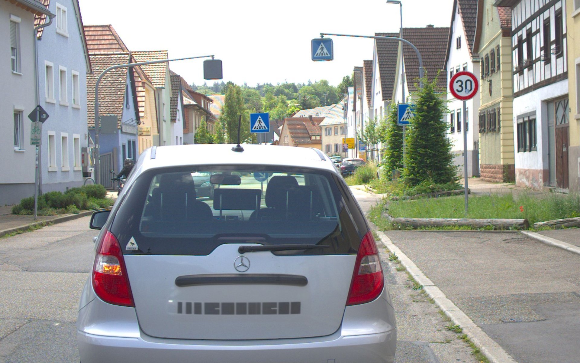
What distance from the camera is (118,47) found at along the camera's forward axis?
59.6 meters

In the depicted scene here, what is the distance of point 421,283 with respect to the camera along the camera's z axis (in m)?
12.8

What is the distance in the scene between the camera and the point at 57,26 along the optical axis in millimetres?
37983

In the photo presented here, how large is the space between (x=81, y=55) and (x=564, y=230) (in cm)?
2709

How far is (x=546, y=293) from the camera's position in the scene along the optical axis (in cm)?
1110

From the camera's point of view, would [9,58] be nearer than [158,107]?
Yes

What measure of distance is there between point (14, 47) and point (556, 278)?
23991 mm

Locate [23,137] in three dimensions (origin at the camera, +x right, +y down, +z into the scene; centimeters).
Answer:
(-843, -128, 3301)

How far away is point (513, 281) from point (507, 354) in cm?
445

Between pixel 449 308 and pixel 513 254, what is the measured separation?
511cm

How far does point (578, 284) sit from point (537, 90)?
26.0 meters

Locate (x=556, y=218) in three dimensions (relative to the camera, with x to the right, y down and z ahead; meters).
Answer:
(4.96, 0.74, 19.09)

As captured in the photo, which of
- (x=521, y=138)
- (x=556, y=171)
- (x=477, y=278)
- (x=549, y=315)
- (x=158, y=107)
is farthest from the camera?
(x=158, y=107)

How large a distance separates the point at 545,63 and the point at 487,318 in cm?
2675

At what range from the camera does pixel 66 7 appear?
39.4m

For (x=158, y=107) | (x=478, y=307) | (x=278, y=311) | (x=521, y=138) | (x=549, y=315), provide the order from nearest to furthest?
(x=278, y=311), (x=549, y=315), (x=478, y=307), (x=521, y=138), (x=158, y=107)

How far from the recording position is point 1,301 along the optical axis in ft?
36.3

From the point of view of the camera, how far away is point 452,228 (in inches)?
794

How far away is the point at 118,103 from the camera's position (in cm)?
5090

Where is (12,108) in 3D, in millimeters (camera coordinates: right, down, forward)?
(-8571, -2130, 32224)

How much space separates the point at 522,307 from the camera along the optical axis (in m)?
10.2

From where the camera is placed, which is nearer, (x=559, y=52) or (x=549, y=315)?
(x=549, y=315)

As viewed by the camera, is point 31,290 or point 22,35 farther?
point 22,35
